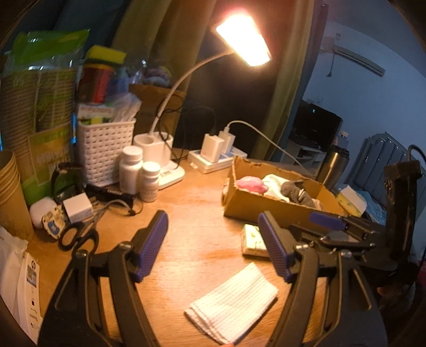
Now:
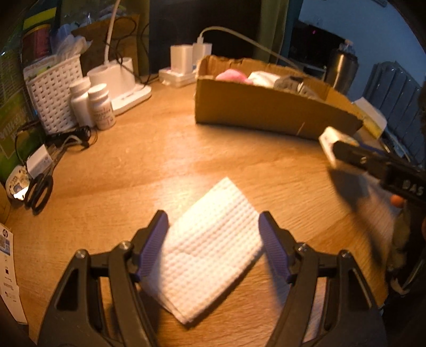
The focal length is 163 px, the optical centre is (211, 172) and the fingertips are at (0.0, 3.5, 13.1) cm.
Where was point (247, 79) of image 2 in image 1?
[262, 182]
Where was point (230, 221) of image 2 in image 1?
[254, 287]
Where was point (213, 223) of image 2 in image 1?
[245, 289]
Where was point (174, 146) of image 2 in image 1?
[210, 234]
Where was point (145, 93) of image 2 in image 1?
[180, 174]
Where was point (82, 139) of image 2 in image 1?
[128, 206]
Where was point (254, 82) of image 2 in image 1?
[267, 187]
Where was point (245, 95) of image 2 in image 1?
[262, 203]
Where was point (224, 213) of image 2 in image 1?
[251, 283]
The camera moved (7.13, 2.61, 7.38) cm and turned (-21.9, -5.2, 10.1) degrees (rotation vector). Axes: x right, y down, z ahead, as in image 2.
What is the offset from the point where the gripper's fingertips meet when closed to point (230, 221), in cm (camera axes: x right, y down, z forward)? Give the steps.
Same point in image 1: (254, 287)
Lens distortion: too large to triangulate
Estimated depth: about 11.8 cm
Right of the camera = (x - centre x) * depth / focal length = (230 - 211) * 11.8 / 163 = 1.4 cm
Down from the camera = (y - centre y) * depth / focal length = (221 - 172) * 11.8 / 163 = 3.5 cm
Offset = (right, down, depth) - fingertips = (1.4, 3.5, 11.8) - (0.0, 3.5, 13.1) = (1.4, 0.0, -1.3) cm
Between the fingers? yes
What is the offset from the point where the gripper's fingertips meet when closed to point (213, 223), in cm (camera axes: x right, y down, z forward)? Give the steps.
Same point in image 1: (245, 289)
Lens distortion: too large to triangulate
Estimated depth: about 11.5 cm
Right of the camera = (x - centre x) * depth / focal length = (213 - 211) * 11.5 / 163 = 0.1 cm
Down from the camera = (y - centre y) * depth / focal length = (223 - 172) * 11.5 / 163 = 3.6 cm
Offset = (right, down, depth) - fingertips = (0.1, 3.6, 11.5) - (0.0, 3.5, 13.1) = (0.1, 0.1, -1.6) cm
Between the fingers? yes
